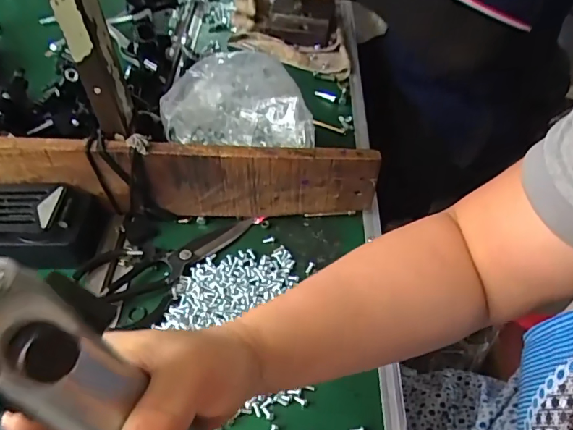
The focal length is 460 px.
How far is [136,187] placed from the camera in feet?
1.644

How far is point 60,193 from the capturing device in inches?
19.31

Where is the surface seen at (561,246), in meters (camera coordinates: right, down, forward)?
(0.157, 0.019, 0.258)

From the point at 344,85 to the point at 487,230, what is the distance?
51.1 cm

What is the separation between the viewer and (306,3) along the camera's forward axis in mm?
881

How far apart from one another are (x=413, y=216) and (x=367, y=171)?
42.3 cm

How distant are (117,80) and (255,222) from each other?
194 millimetres

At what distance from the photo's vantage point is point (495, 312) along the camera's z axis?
1.012 feet

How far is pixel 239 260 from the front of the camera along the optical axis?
48.7cm

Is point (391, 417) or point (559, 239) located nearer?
point (559, 239)

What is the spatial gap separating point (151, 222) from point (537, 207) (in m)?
0.399

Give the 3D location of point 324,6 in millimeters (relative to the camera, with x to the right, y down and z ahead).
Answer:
(71, -374, 906)

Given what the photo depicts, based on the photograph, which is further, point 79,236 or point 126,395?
point 79,236

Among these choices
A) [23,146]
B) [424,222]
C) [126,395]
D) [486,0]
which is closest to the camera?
[126,395]

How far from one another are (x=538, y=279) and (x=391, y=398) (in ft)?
0.534

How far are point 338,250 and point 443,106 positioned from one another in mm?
433

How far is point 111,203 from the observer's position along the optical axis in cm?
52.4

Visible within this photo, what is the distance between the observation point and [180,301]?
1.486 feet

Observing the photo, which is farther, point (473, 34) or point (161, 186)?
point (473, 34)

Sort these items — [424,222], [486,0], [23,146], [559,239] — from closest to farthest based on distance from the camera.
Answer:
[559,239] → [424,222] → [23,146] → [486,0]

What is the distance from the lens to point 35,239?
1.507 ft

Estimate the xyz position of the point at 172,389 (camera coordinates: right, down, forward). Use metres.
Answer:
(-0.045, 0.069, 0.175)

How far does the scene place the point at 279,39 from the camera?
2.676 feet
